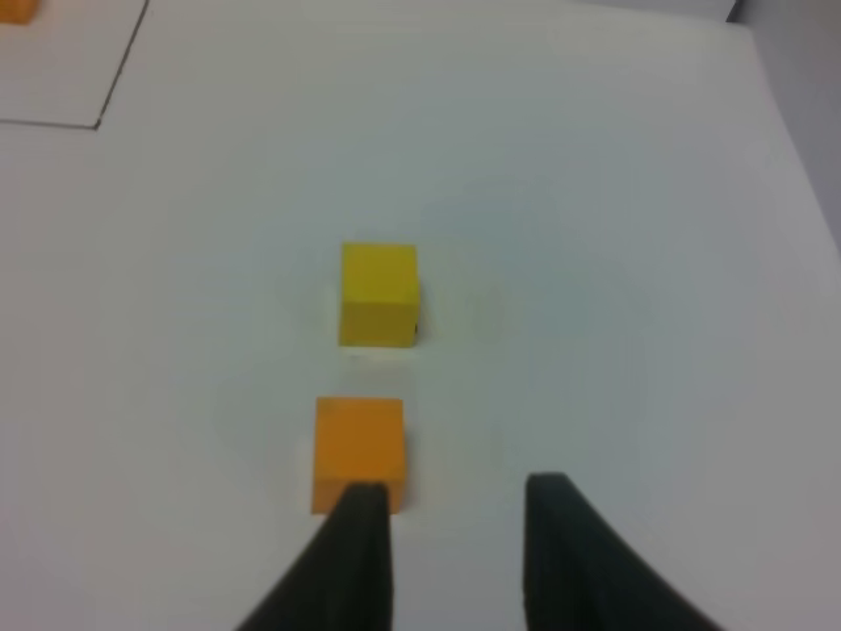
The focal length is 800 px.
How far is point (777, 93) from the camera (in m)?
0.651
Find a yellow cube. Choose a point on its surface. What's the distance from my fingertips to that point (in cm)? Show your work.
Where the fingertips would meet: at (439, 516), depth ≈ 12.0 cm
Yellow cube: at (380, 292), depth ≈ 40.6 cm
Ahead = object depth - fingertip depth = 40.6 - 12.0 = 28.6 cm
Right of the fingertips ≈ -2.4 cm
Down from the fingertips ≈ -4.2 cm
Distance = √(ahead² + right² + down²) = √(28.6² + (-2.4)² + (-4.2)²) = 29.0 cm
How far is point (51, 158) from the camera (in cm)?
47.9
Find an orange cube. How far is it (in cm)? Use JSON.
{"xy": [358, 443], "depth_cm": 35.5}
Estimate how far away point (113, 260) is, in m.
0.440
